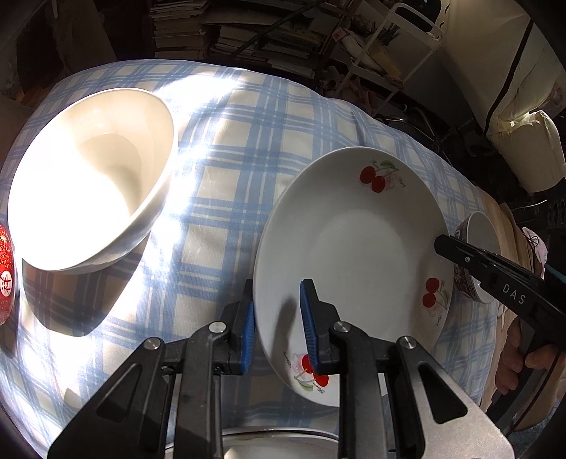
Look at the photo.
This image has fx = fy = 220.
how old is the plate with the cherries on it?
Can't tell its age from a photo.

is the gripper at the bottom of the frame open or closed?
It's open, with a gap between the blue-tipped fingers.

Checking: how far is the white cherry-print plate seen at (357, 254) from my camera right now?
0.157 meters.

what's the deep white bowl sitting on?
the checked tablecloth

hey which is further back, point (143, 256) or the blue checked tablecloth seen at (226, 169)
The blue checked tablecloth seen at (226, 169).

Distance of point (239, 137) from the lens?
0.175 meters.

